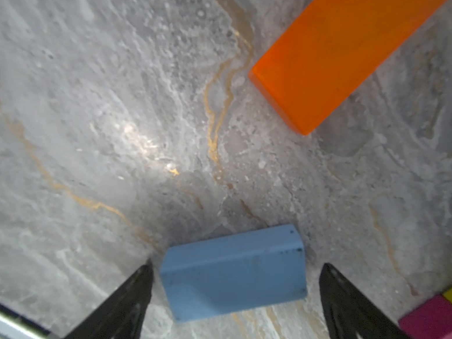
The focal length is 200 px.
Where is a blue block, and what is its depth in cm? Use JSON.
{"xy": [239, 272], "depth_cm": 8.1}
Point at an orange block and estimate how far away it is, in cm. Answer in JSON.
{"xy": [348, 29], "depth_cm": 6.1}
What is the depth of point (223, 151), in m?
0.08
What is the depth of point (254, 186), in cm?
8.7
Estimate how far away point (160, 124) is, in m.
0.08
